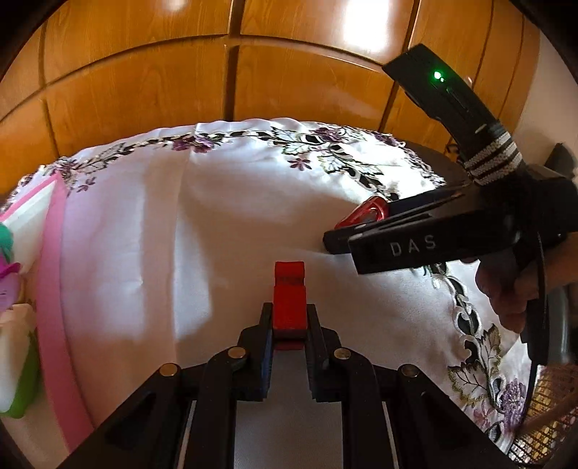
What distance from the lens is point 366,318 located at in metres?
0.132

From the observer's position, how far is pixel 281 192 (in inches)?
8.12

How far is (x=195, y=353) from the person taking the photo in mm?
100

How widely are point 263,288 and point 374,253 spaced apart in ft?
0.233

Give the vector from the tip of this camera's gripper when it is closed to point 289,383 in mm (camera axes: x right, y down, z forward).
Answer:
(1, 33, -30)

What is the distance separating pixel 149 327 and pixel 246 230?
0.325 feet

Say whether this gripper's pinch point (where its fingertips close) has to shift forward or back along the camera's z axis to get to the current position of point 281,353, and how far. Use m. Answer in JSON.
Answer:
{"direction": "back", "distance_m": 0.019}

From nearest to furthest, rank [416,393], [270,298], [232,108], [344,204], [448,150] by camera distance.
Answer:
[416,393]
[270,298]
[344,204]
[232,108]
[448,150]

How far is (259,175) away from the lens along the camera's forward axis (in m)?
0.219

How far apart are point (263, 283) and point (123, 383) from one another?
0.106 metres

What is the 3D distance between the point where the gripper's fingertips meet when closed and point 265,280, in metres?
0.024

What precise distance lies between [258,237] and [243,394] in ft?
0.384

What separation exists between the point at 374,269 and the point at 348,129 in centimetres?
37.4

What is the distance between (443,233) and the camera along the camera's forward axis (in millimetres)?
72

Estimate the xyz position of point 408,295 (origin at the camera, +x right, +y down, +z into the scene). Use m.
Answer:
(0.092, 0.033, 0.149)

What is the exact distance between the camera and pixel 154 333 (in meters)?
0.101

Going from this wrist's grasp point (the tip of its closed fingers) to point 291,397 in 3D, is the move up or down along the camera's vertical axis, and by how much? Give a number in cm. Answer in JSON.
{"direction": "down", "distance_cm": 3.9}

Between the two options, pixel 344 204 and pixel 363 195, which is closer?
pixel 344 204

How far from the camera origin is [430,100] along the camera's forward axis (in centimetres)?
6.4

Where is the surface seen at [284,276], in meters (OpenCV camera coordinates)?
(-0.002, 0.012, 0.112)

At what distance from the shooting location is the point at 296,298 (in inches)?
3.98

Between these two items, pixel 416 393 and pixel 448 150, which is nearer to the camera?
pixel 416 393

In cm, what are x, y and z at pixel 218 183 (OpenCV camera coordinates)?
(-6.6, -6.6, 19.9)

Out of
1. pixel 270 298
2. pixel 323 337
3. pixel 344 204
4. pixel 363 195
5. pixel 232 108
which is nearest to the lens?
pixel 323 337

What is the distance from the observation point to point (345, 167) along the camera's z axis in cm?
26.3

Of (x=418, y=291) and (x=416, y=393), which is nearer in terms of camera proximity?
(x=416, y=393)

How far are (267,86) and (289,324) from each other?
1.382ft
